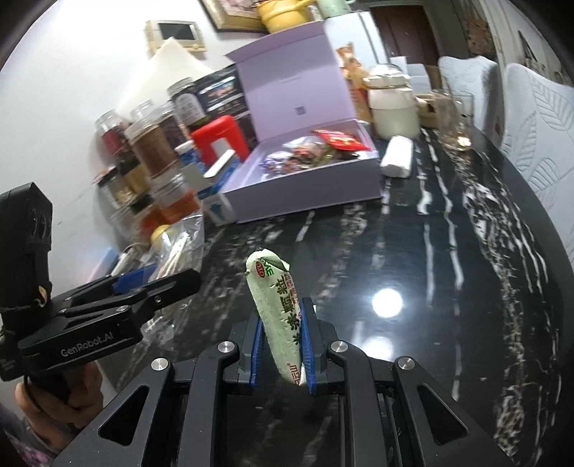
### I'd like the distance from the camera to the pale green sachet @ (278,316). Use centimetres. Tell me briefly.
The pale green sachet @ (278,316) has a depth from the camera of 9.5 centimetres.

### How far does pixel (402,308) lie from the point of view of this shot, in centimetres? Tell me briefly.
Pixel (402,308) lies at roughly 15.8 centimetres from the camera.

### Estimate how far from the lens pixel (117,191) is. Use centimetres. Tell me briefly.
From the viewpoint of this photo, pixel (117,191) is 36.5 centimetres away.

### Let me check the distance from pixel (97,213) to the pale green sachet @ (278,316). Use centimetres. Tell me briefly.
From pixel (97,213) to the pale green sachet @ (278,316) it is 49.4 centimetres.

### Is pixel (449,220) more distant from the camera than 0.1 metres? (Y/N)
Y.

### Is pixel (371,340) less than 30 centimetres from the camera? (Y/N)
Y.

